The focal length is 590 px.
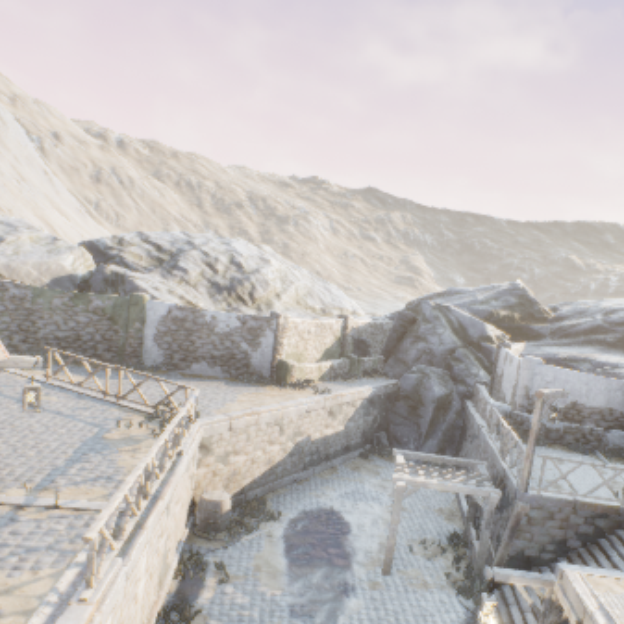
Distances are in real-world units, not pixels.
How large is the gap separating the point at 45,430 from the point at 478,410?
58.2ft

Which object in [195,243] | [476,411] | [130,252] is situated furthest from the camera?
[195,243]

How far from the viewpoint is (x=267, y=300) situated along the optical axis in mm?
35792

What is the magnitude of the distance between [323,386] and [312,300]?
12.5 meters

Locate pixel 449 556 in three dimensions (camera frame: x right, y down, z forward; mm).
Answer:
(4554, 8172, 18473)

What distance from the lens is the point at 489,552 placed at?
682 inches

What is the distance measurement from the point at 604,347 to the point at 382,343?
1363cm

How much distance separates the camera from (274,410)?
22.5 metres

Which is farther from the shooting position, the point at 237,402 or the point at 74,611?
the point at 237,402

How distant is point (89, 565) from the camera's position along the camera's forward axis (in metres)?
9.02

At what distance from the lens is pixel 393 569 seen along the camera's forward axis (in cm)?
1731

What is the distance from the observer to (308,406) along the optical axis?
24.3m

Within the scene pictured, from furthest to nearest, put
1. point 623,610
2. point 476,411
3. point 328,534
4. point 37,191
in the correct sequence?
point 37,191
point 476,411
point 328,534
point 623,610

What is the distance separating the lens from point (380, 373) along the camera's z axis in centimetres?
3388

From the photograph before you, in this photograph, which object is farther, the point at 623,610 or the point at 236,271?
the point at 236,271

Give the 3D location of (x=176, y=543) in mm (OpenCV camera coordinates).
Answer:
(-3706, 6575, 16805)

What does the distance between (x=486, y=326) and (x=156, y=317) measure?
689 inches

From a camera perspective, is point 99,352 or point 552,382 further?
point 99,352

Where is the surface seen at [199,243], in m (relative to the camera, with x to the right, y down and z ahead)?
(-6.79, -4.04, 39.90)

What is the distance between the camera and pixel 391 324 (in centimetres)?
3774

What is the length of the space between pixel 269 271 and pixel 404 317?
9.12 meters

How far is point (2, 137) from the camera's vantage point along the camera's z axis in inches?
3414

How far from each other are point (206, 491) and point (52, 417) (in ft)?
16.3
